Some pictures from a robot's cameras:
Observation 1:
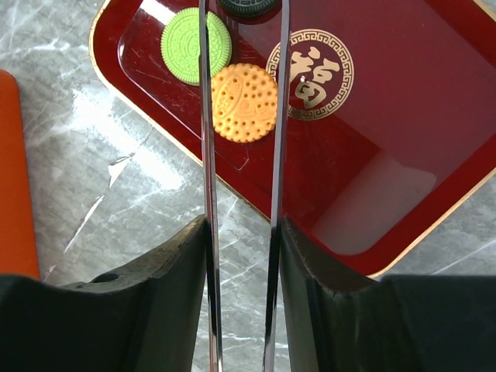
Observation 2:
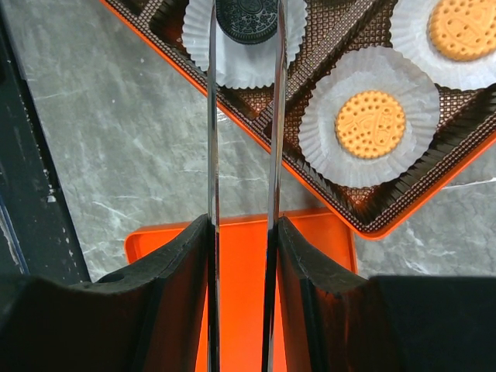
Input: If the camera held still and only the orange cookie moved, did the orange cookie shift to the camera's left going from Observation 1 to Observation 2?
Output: no
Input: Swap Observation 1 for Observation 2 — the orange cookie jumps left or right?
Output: right
